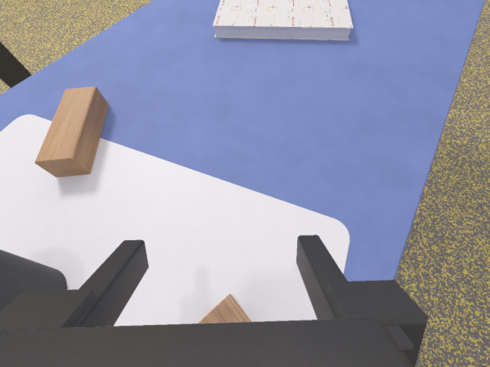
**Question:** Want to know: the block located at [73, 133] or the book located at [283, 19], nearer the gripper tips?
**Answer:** The block

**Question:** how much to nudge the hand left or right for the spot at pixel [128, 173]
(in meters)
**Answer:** 0.11 m to the left

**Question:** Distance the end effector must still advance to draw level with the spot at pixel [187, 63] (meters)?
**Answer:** 0.27 m

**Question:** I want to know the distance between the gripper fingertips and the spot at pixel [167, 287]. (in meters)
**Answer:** 0.11 m

